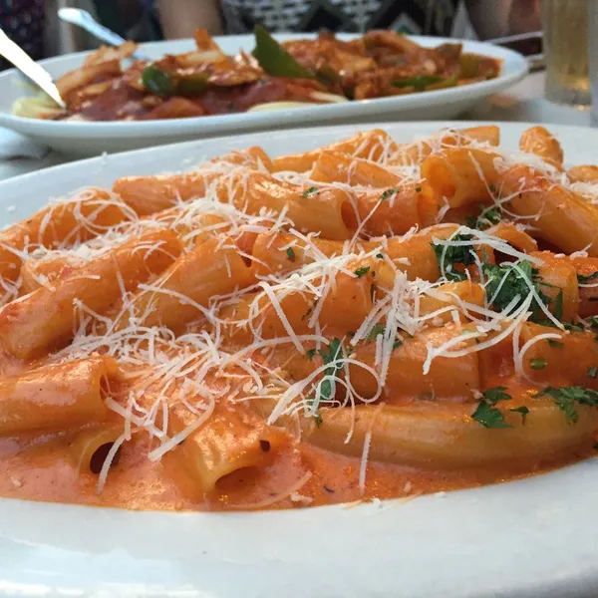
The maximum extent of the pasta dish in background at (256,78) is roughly 26.5 cm.
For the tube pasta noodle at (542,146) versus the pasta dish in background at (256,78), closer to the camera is the tube pasta noodle.
